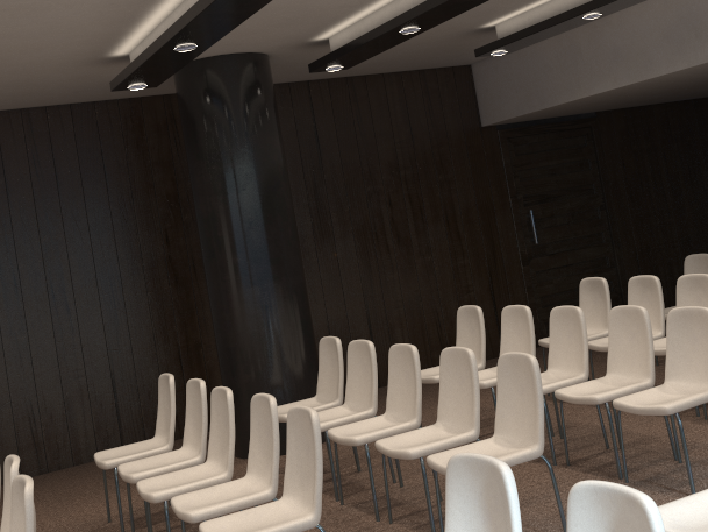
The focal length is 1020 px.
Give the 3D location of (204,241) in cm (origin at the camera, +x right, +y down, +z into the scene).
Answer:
(-120, -20, 820)

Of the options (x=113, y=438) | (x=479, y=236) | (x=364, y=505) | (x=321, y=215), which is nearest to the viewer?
(x=364, y=505)

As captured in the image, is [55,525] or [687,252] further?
[687,252]

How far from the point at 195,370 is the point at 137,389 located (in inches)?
21.5

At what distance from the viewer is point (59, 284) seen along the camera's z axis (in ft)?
29.9

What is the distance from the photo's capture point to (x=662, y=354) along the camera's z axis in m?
7.11

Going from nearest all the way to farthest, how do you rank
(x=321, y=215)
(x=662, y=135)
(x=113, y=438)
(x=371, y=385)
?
(x=371, y=385) → (x=113, y=438) → (x=321, y=215) → (x=662, y=135)

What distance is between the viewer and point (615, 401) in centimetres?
572

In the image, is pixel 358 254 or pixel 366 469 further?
pixel 358 254

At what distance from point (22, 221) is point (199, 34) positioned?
3.78 meters

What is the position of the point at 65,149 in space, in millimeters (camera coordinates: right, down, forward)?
(-2582, -1046, 9140)

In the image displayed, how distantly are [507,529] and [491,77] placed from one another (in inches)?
317

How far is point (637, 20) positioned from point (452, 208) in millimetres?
3054

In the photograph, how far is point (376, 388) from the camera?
672 cm

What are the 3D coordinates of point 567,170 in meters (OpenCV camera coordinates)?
(2.44, -1.09, 11.51)

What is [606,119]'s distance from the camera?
1171 cm

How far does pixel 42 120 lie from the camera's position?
906 centimetres

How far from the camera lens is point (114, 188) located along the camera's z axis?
932cm

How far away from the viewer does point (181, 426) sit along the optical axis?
31.3 feet

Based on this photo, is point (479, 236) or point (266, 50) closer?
point (266, 50)

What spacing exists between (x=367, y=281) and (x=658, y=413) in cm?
518

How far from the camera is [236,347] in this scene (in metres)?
8.10

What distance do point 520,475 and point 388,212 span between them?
456 cm
